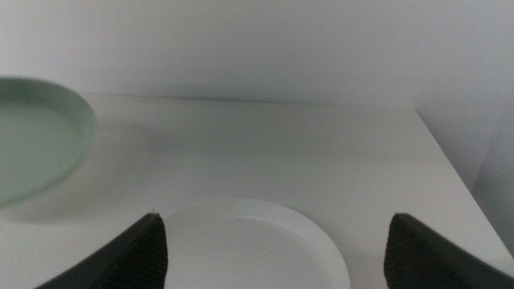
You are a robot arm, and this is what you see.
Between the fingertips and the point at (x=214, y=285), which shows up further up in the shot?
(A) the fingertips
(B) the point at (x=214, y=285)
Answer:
(A) the fingertips
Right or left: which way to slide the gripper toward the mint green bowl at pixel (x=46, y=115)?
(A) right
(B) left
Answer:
(B) left
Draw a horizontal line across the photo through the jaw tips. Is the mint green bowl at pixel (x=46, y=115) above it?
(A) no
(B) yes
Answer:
(B) yes
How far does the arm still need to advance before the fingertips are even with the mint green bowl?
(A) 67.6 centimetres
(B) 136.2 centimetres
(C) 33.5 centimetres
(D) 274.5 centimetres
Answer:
(C) 33.5 centimetres
